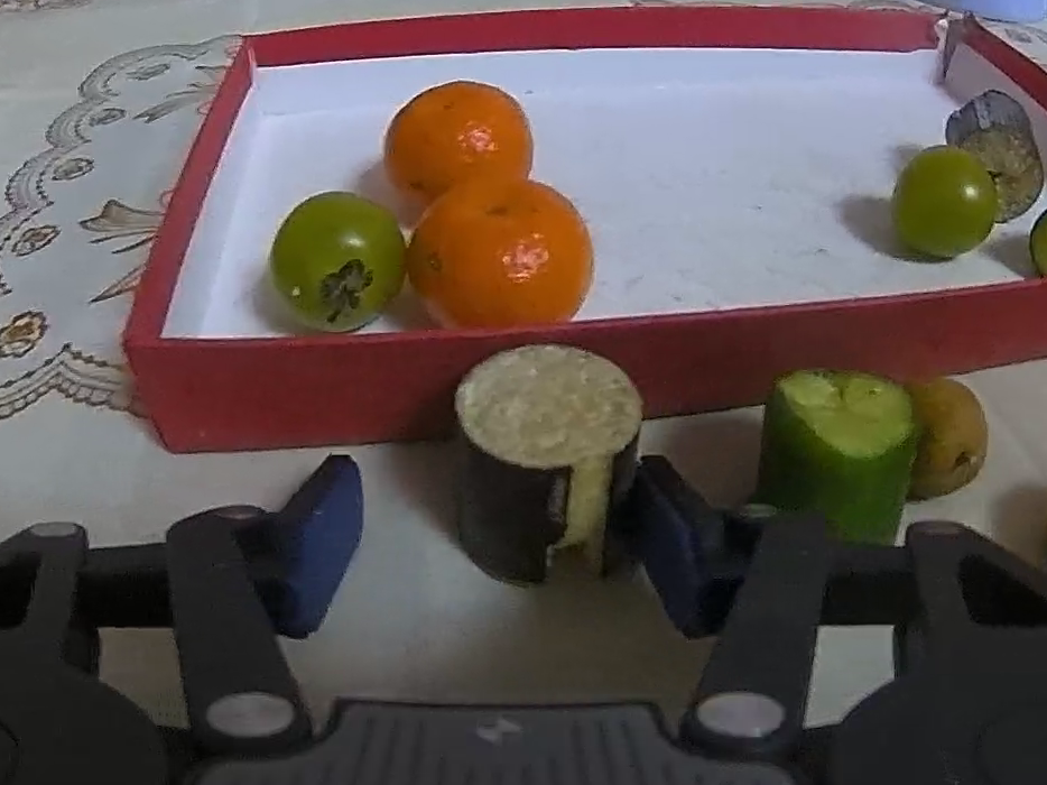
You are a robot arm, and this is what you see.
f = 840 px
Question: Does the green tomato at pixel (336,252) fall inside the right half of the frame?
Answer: No

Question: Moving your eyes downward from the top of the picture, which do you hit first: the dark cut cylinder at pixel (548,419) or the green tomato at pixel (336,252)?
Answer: The green tomato

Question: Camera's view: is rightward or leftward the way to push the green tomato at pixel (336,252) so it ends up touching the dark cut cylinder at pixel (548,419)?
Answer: Rightward

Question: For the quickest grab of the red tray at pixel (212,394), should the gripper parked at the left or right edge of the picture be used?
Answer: Left

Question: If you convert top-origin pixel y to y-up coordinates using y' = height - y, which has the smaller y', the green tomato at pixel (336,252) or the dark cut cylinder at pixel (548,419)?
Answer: The dark cut cylinder

